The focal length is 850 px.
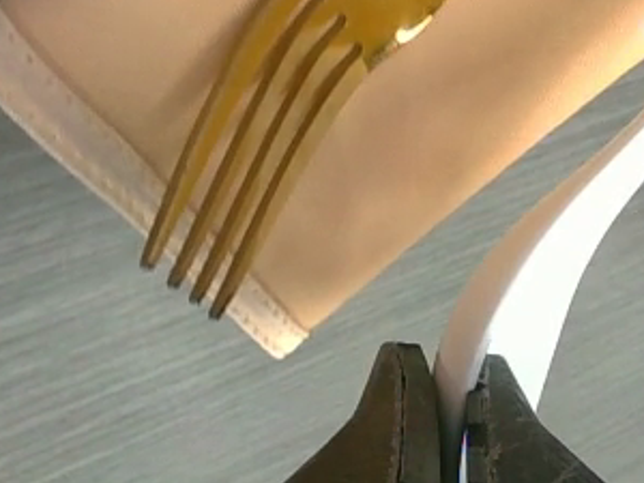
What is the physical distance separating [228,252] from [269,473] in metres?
0.12

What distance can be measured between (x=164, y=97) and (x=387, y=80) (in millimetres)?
39

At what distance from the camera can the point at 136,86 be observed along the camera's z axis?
0.12 m

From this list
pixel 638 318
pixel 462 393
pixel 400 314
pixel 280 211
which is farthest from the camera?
pixel 638 318

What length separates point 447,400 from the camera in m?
0.11

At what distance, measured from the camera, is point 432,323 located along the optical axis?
22.0 centimetres

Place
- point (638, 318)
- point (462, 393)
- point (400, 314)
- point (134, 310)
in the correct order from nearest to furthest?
point (462, 393)
point (134, 310)
point (400, 314)
point (638, 318)

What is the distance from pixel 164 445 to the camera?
8.20 inches

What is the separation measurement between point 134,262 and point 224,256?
0.04 meters

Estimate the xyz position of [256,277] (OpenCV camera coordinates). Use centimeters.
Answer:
(-1.1, 0.6, 14.8)

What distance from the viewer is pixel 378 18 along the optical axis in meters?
0.13

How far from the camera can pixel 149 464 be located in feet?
0.69

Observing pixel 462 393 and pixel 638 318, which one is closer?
pixel 462 393

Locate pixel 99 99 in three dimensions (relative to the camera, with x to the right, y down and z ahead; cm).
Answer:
(-2.8, -1.8, 11.4)

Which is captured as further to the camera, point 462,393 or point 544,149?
point 544,149

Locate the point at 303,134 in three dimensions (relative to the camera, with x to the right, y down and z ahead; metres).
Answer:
(-0.002, -0.017, 0.133)

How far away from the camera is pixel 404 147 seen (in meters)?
0.15

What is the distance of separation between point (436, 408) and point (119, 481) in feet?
0.41

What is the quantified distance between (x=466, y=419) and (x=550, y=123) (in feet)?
0.26

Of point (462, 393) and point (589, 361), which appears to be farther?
point (589, 361)

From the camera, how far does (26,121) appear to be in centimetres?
11.2

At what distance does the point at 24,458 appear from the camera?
190mm
